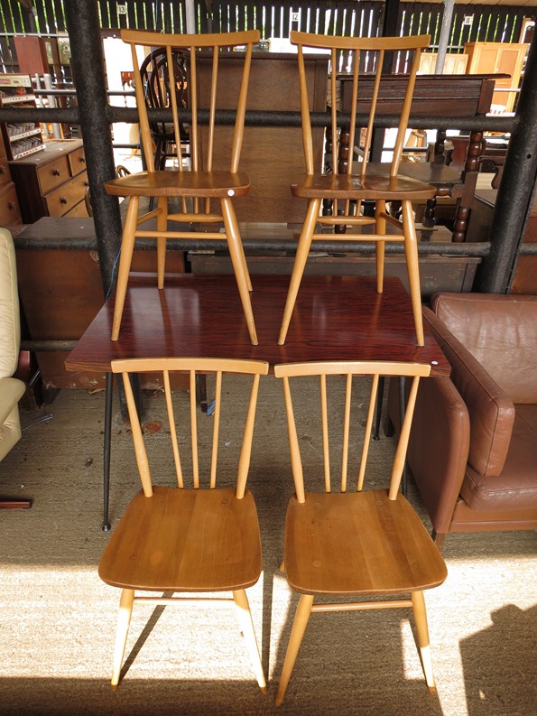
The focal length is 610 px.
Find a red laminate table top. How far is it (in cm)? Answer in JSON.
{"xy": [226, 330], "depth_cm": 175.1}
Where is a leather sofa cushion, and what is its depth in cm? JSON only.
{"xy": [477, 404], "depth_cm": 167.2}
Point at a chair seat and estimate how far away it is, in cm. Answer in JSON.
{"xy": [185, 542], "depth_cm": 150.5}
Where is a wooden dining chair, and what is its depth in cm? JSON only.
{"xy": [353, 516], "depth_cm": 159.3}
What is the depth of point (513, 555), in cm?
192.7
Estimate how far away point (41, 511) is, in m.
2.05
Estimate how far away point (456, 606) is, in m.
1.77
